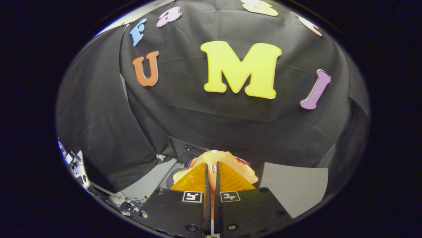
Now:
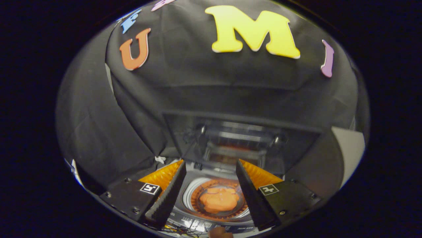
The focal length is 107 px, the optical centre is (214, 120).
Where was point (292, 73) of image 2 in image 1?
[268, 109]
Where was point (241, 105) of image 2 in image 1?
[224, 127]
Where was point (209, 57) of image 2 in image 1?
[203, 92]
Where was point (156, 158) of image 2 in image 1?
[157, 155]
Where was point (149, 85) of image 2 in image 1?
[158, 101]
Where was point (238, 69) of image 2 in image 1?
[223, 104]
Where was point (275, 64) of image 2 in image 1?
[253, 102]
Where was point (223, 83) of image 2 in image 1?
[212, 111]
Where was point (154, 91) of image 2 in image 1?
[162, 107]
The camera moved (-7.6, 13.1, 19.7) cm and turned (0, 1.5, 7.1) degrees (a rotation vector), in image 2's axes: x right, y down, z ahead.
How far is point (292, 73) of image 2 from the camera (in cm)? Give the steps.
In image 1: (268, 109)
Lens distortion: too large to triangulate
Estimated depth ≈ 31.6 cm
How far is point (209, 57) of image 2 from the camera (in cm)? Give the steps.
In image 1: (203, 92)
Lens distortion: too large to triangulate
Estimated depth ≈ 36.0 cm
